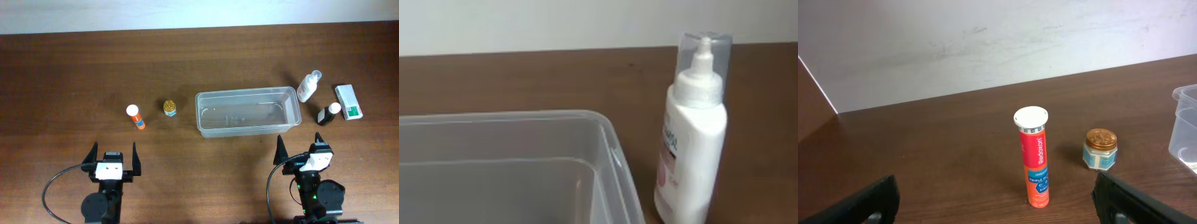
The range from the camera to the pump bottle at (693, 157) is 30.7 centimetres.
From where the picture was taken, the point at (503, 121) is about 28.0 centimetres away.
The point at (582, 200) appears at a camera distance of 30.9 centimetres.
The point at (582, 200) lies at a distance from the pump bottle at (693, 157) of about 7.6 centimetres.
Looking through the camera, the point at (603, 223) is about 26.4 centimetres away.
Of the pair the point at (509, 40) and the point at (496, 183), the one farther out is the point at (509, 40).
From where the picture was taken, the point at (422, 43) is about 60.1 centimetres away.
